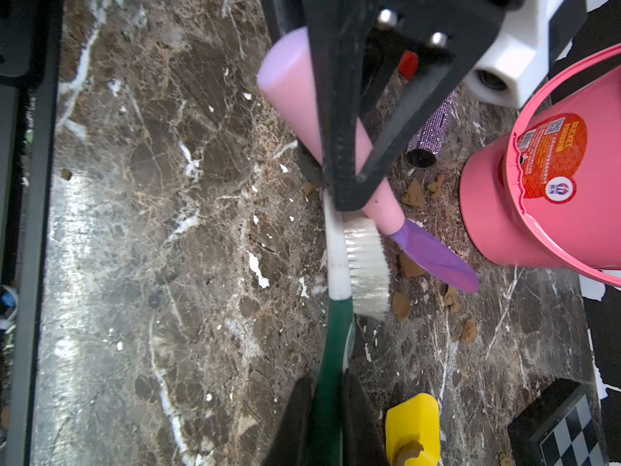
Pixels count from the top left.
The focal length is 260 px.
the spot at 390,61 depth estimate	121 millimeters
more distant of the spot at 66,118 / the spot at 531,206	The spot at 531,206
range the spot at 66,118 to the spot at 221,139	102 millimeters
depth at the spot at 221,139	233 millimeters
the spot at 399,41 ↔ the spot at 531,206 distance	262 millimeters
